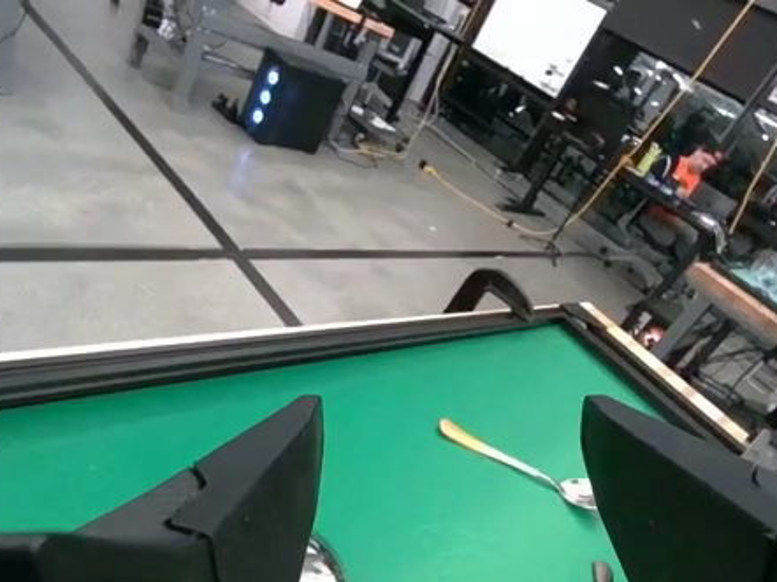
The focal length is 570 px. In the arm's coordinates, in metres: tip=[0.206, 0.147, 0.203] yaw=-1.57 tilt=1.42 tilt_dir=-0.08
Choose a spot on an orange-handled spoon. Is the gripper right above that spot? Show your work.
Orange-handled spoon: pixel (515, 461)
Spot straight below the gripper: below the image
Error right in the image ≈ 0.201 m
Error up in the image ≈ 0.274 m
Image right, in the arm's axes = (cos(yaw), sin(yaw)) = (cos(-1.57), sin(-1.57)) = (0.001, -1.000)
Image up, in the arm's axes = (-sin(yaw), cos(yaw)) = (1.000, 0.001)
Move = error right × image right + error up × image up = 0.201 × (0.001, -1.000) + 0.274 × (1.000, 0.001) = (0.274, -0.201) m
New position = tip + move = (0.206, 0.147) + (0.274, -0.201) = (0.480, -0.054) m
Length of the move = √(0.274² + (-0.201)²) = 0.340 m
Lined up (within 0.02 m)? 0.340 ≥ 0.02, so no
